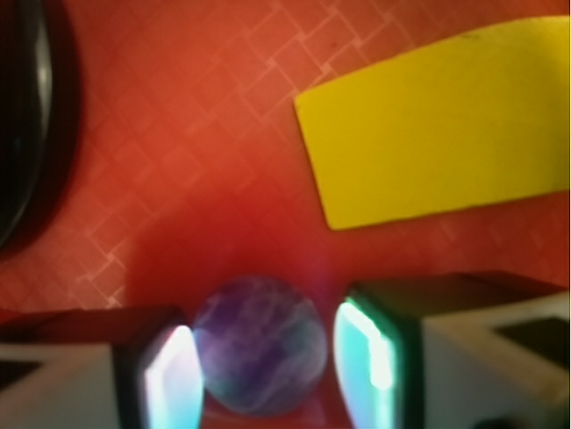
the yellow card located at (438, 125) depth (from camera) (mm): 62
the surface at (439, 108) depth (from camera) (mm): 62
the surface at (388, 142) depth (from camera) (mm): 65
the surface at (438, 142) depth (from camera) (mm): 63
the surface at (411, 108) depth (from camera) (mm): 63
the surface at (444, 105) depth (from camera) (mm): 62
